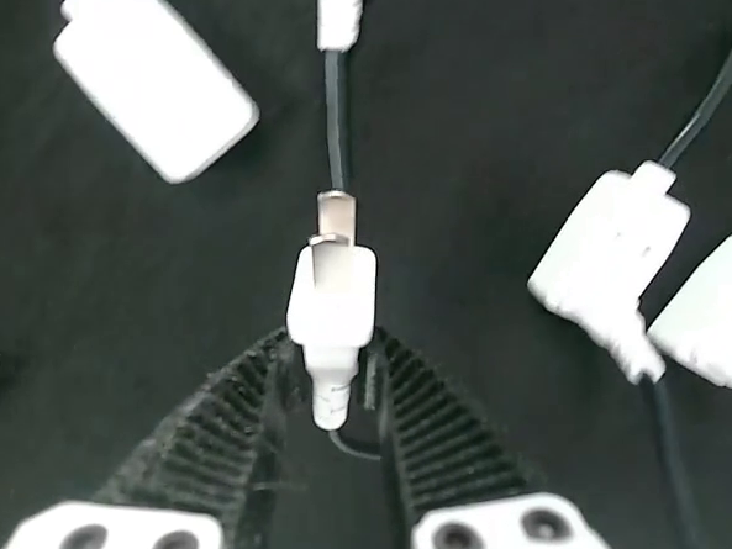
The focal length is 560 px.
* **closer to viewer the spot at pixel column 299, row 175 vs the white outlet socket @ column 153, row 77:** The white outlet socket @ column 153, row 77
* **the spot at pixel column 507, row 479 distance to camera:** 8.6 centimetres
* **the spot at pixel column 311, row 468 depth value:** 21.8 centimetres
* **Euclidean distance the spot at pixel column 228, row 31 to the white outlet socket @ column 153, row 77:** 3.1 centimetres
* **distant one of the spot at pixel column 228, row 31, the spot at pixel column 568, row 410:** The spot at pixel column 568, row 410
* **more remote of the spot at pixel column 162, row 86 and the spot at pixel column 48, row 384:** The spot at pixel column 48, row 384
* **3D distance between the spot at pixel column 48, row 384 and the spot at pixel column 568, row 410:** 19.4 centimetres
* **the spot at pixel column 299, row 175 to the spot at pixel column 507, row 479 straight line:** 12.6 centimetres
